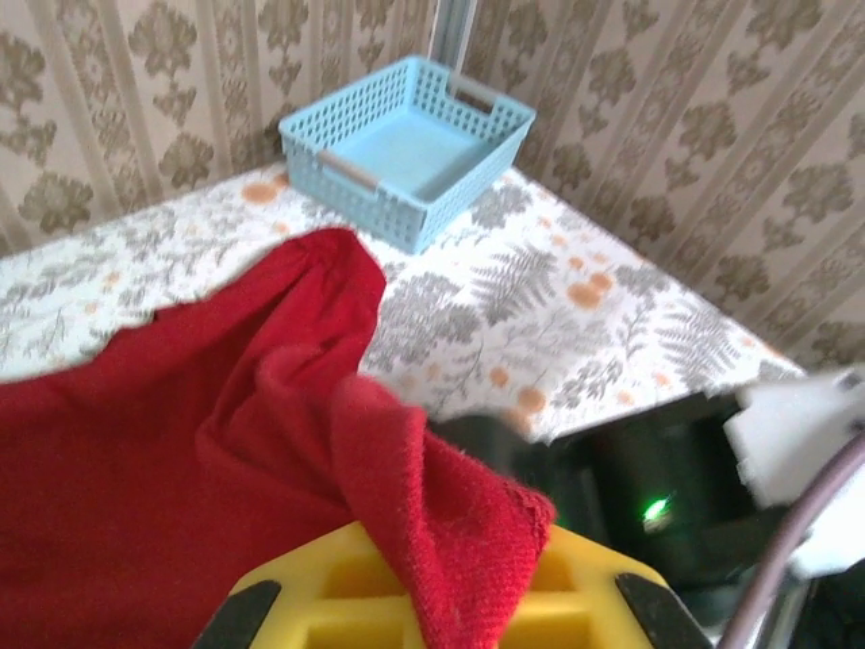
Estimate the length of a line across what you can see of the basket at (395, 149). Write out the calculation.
Actual span ≈ 22.8 cm
Opposite edges: (322, 99), (484, 189)
Span in the image = √((484 - 322)² + (189 - 99)²) = 185 px
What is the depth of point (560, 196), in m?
0.813
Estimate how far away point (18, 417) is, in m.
0.387
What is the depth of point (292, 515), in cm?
37.3
